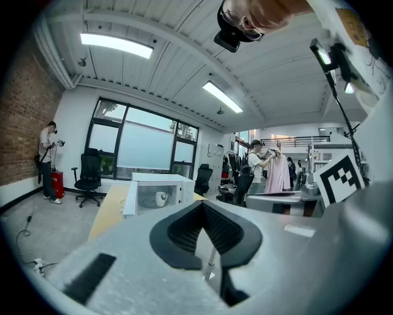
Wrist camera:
nearer the camera, pixel column 160, row 164 or pixel column 136, row 153:
Pixel column 136, row 153.
nearer of pixel column 160, row 131 and pixel column 115, row 139:
Pixel column 115, row 139.
closer: pixel column 195, row 171 or pixel column 134, row 114:
Pixel column 134, row 114.
pixel column 151, row 129 distance from lens:
2.60 meters.
